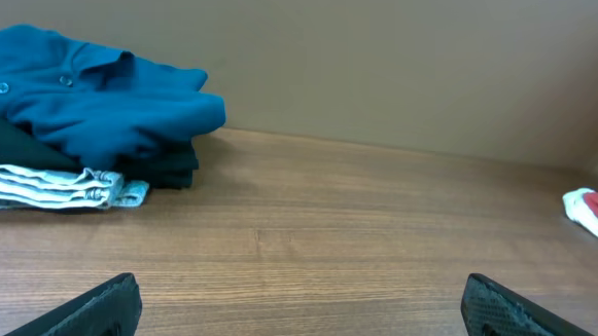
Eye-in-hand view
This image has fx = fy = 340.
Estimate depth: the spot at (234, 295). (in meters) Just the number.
0.304
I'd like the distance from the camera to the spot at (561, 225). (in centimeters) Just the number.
57.0
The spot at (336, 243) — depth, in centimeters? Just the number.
39.9
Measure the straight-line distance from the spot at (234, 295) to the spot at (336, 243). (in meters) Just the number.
0.143
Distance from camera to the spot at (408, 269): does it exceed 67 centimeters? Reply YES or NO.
NO.
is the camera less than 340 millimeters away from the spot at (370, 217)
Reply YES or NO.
NO.
